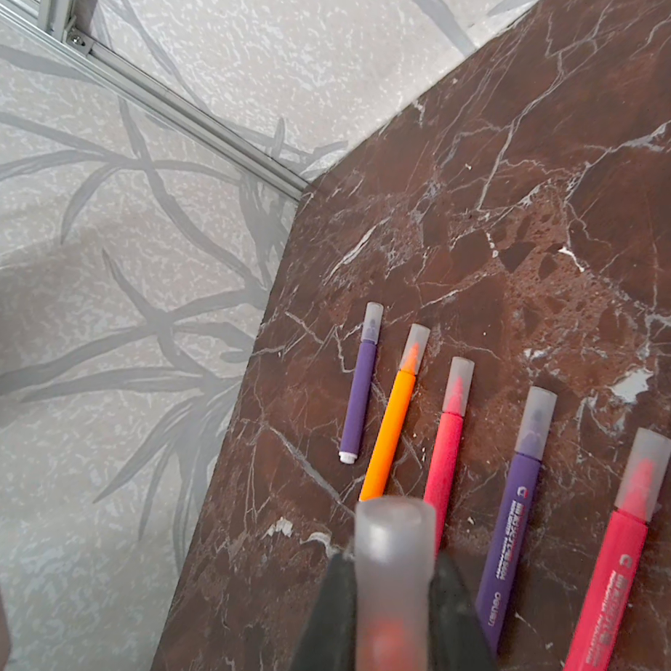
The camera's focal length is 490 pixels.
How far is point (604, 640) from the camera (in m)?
0.207
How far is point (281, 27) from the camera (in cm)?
60.8
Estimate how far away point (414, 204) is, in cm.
50.2
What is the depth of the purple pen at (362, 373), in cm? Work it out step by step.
True span ≈ 13.7 cm
Endpoints: (346, 463), (375, 302)
Span in the image = √((375 − 346)² + (463 − 302)²) = 164 px
Distance from the camera = focal length × true span ÷ span in the image = 490 × 13.7 ÷ 164 = 40.9 cm
